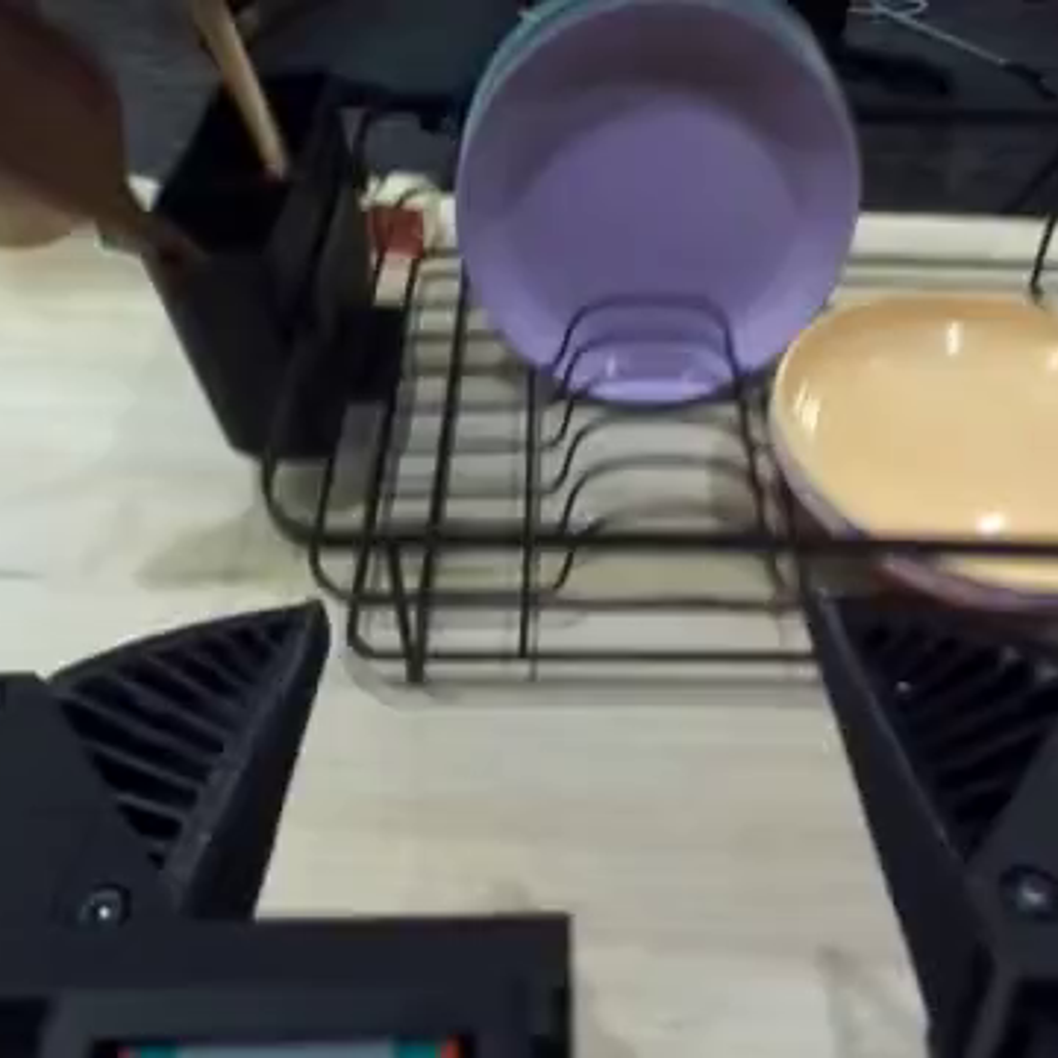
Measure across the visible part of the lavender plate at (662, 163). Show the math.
Physical size ≈ 17.4 cm
Edge pixels: (459, 201), (856, 201)
Size in the image = 856 - 459 = 397 px
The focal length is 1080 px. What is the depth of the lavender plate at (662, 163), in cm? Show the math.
Depth = focal length × physical size / size in the image = 1080 × 17.4 / 397 = 47.3 cm
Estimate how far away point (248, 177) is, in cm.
47.4
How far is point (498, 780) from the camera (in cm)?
37.7
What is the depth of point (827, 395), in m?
0.463
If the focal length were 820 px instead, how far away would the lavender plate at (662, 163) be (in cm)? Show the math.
Depth = focal length × physical size / size in the image = 820 × 17.4 / 397 = 35.9 cm
